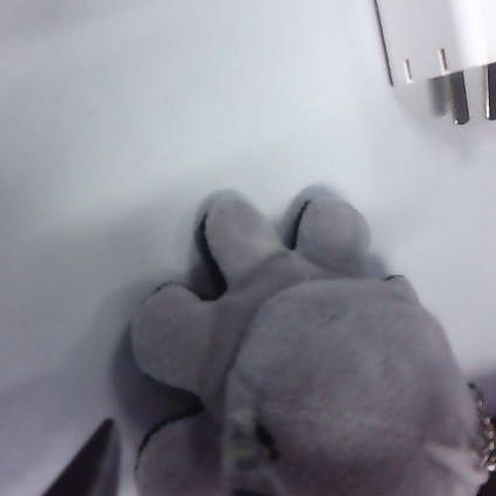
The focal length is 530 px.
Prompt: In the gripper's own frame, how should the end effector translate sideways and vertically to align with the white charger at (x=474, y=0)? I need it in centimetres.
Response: 7.0 right, 5.7 up

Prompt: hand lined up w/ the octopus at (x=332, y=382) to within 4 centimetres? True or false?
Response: true

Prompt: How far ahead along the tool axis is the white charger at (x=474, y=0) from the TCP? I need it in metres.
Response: 0.081

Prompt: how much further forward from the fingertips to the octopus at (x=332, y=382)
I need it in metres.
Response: 0.006

